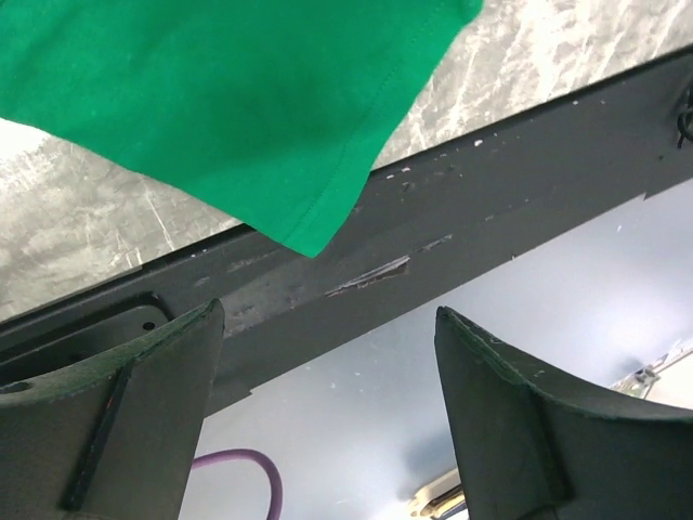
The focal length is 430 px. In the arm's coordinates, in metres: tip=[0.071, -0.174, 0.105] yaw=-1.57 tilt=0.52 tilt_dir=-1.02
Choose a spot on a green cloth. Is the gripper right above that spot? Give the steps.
Green cloth: at (258, 105)
Where the gripper would land: (252, 198)
Offset right in the image: about 0.008 m
Offset up in the image: about 0.046 m
Image right, in the arm's axes = (cos(yaw), sin(yaw)) = (cos(-1.57), sin(-1.57)) = (0.001, -1.000)
Image up, in the arm's axes = (-sin(yaw), cos(yaw)) = (1.000, 0.001)
Move = offset right * image right + offset up * image up = 0.008 * (0.001, -1.000) + 0.046 * (1.000, 0.001) = (0.046, -0.008) m
New position = tip + move = (0.071, -0.174) + (0.046, -0.008) = (0.117, -0.182) m
Length of the move = sqrt(0.046^2 + (-0.008)^2) = 0.047 m
Lined up (within 0.02 m)? 0.047 >= 0.02, so no
